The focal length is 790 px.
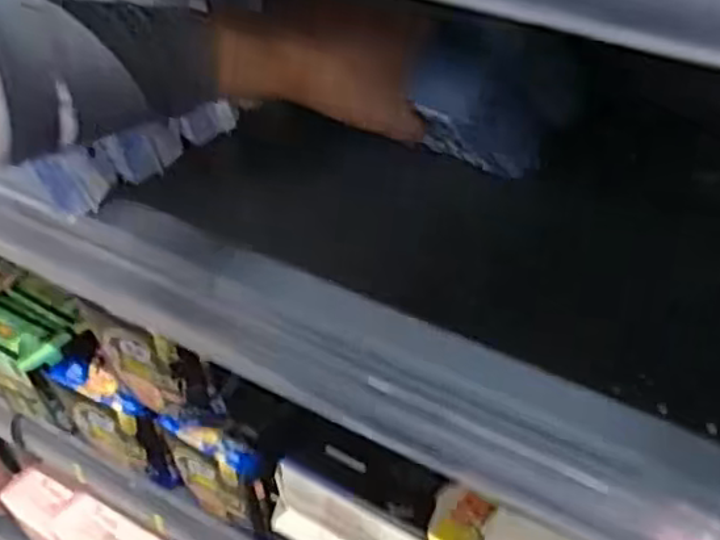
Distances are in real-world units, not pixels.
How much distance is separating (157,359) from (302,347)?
224mm

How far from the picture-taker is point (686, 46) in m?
0.215

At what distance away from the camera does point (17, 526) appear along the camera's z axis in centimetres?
108.8

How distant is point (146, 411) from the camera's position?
0.699m

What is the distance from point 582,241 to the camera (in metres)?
0.567

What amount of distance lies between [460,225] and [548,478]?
0.274 meters

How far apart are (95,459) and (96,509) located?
189mm

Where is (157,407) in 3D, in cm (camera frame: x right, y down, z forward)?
(-17.0, 12.2, 68.0)

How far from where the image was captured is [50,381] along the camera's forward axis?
2.514ft

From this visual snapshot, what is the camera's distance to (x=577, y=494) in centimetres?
35.8

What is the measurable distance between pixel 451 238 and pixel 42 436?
0.497 meters

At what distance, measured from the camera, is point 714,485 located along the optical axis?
1.073ft

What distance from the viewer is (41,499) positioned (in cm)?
108.1

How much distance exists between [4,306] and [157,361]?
28.6 cm

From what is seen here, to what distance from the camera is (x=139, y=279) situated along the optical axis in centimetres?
50.4

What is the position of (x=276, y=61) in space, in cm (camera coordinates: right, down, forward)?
(-4.1, -10.3, 44.8)

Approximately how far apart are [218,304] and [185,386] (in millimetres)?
202

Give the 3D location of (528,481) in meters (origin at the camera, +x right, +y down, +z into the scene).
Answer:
(0.084, 0.106, 0.374)
